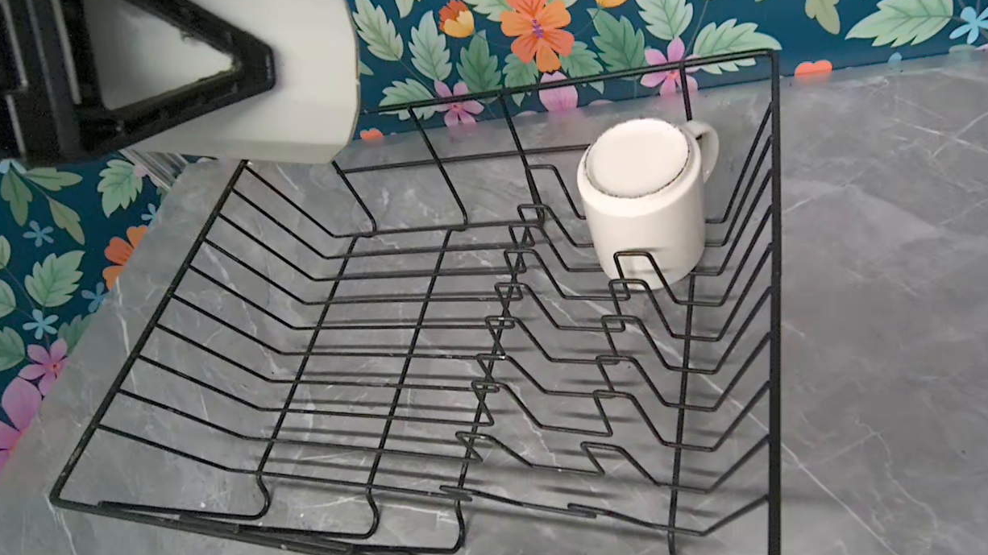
Who is nearer to the camera, the rack near 399,391 or the handle near 699,129? Reply in plain English.
Answer: That would be the handle.
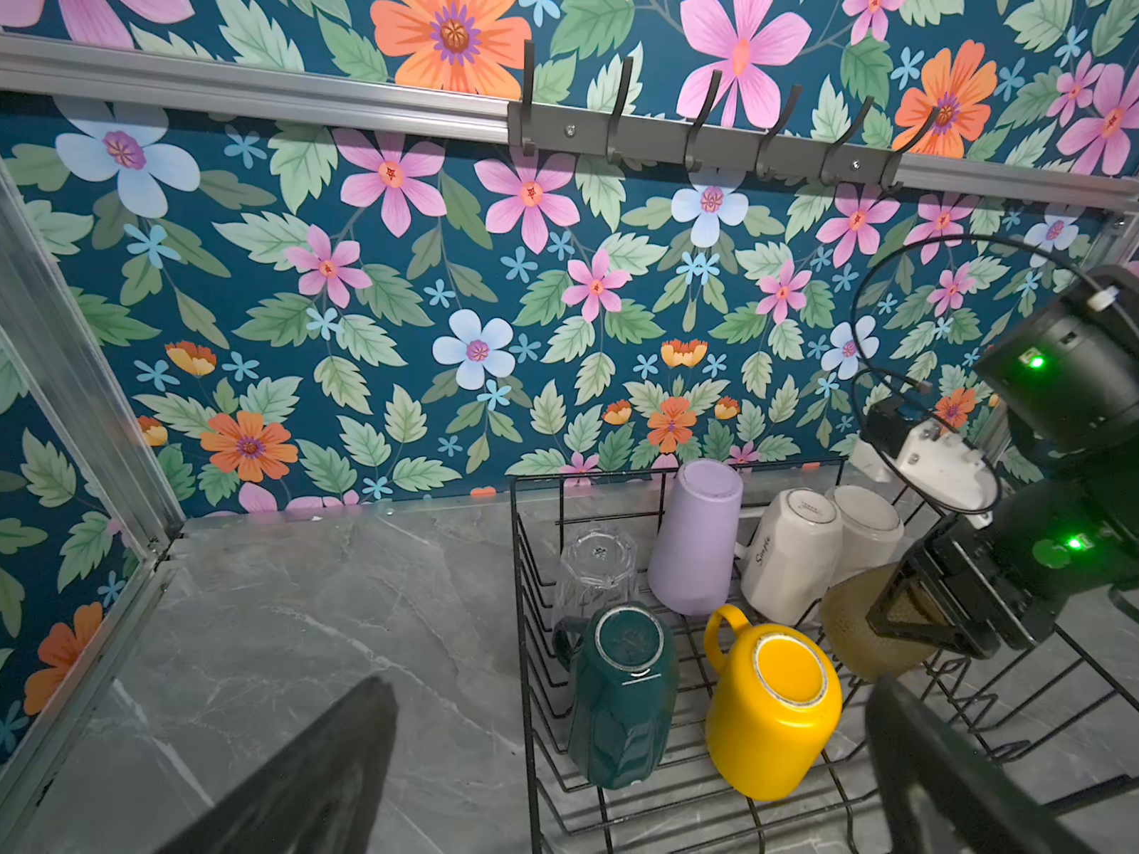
Who is nearer to the camera, the dish rack near 680,810 or the yellow mug near 775,704? Reply in plain English.
Answer: That would be the yellow mug.
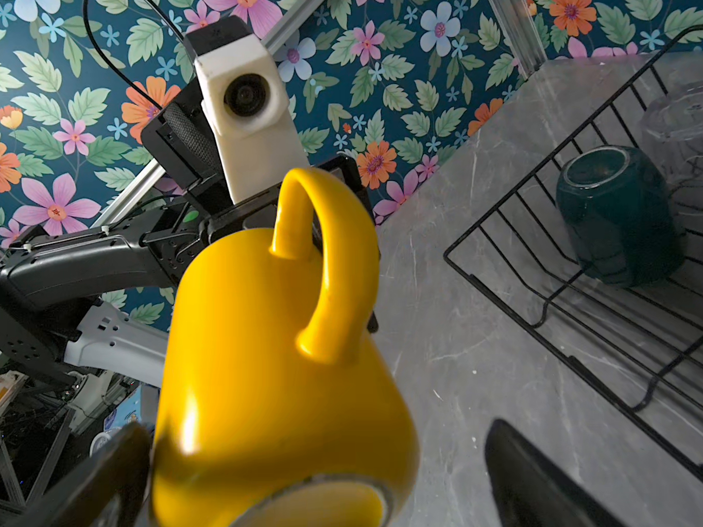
Who is nearer to the camera, the dish rack near 687,338 or the yellow mug near 285,441? Reply in plain English.
Answer: That would be the yellow mug.
